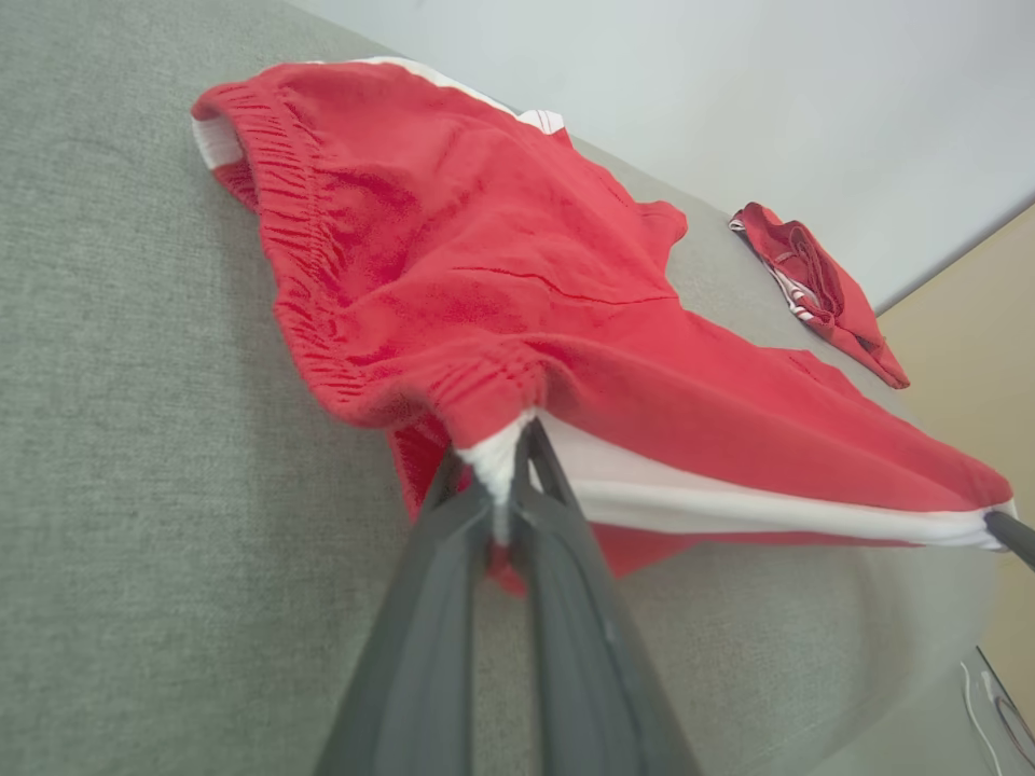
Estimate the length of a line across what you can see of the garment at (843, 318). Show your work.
Actual size ≈ 25.3 cm
Endpoints: (743, 208), (905, 386)
Size in the image = √((905 − 743)² + (386 − 208)²) = 241 px
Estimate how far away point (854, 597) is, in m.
0.274
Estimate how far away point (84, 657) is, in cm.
10.2
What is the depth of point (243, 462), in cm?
13.8
